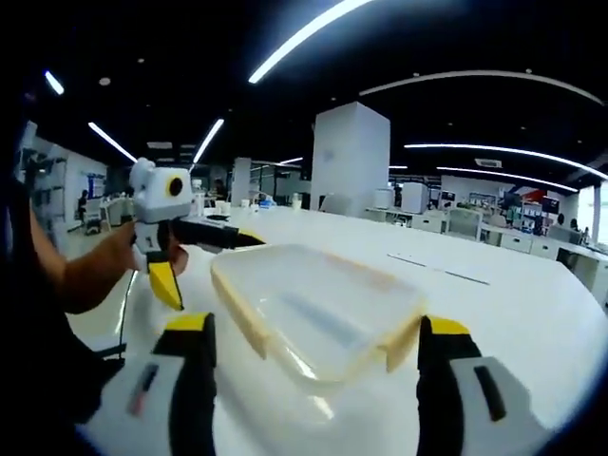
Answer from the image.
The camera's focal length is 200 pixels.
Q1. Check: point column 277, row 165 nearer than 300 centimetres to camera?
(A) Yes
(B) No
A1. B

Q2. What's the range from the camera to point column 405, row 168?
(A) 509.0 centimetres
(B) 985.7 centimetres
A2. A

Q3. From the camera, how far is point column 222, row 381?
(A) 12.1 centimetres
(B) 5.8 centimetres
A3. A

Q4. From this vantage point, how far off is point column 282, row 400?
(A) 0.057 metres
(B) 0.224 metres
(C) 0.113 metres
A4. C

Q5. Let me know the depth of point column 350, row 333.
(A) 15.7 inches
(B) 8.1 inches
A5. B

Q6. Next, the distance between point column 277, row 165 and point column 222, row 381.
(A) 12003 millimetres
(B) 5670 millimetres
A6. B

